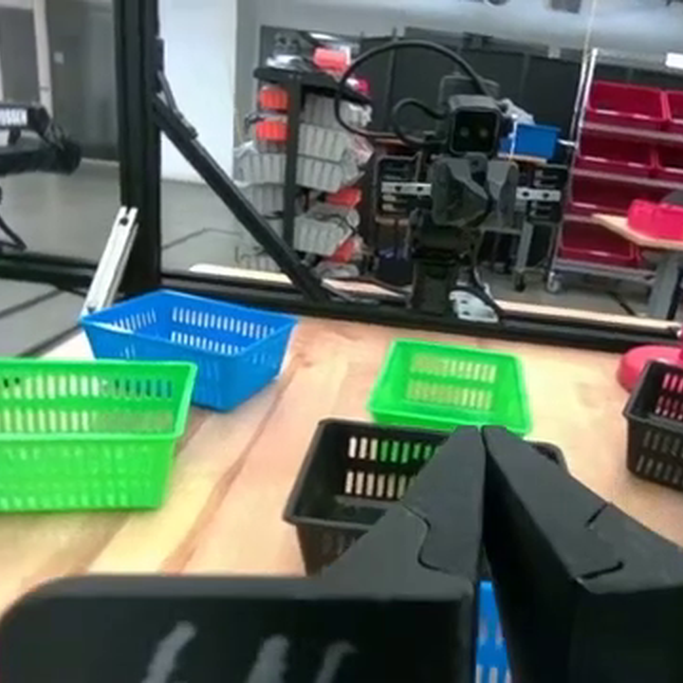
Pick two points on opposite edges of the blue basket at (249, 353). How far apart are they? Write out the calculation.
Actual size ≈ 15.9 cm
Edges: (83, 326), (279, 369)
Apparent size = √((279 - 83)² + (369 - 326)²) = 201 px
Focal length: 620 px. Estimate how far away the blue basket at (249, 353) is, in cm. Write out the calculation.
Distance from the camera = focal length × actual size / apparent size = 620 × 15.9 / 201 = 49.0 cm
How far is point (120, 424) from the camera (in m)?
0.43
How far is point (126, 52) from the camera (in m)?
0.65
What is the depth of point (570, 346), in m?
0.75
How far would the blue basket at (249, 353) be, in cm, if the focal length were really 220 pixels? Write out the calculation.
Distance from the camera = focal length × actual size / apparent size = 220 × 15.9 / 201 = 17.4 cm
